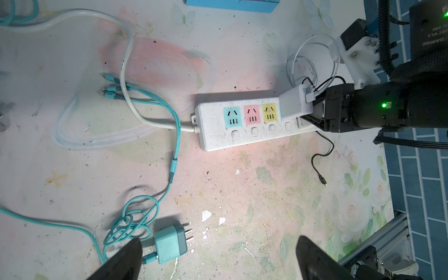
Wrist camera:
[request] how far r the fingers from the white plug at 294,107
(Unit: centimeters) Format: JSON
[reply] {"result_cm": 26.4}
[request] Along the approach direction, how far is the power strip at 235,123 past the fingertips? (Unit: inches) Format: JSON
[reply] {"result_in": 8.2}
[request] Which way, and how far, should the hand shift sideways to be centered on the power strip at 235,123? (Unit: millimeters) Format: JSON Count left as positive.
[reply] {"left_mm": -30}
